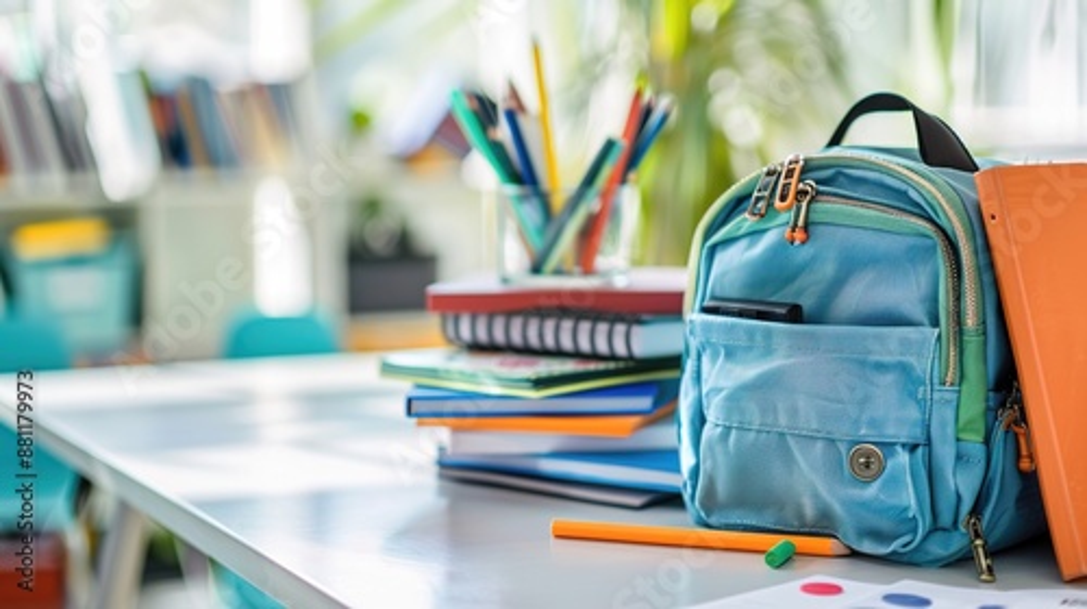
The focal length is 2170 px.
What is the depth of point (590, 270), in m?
1.634
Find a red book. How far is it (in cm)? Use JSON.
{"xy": [564, 296], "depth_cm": 156.7}
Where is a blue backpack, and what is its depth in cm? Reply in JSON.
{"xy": [857, 355], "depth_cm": 126.5}
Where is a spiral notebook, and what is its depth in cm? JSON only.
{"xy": [568, 333], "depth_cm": 152.5}
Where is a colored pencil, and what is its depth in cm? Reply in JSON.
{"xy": [694, 538], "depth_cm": 131.9}
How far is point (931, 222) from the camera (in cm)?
125.5
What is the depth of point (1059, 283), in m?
1.235
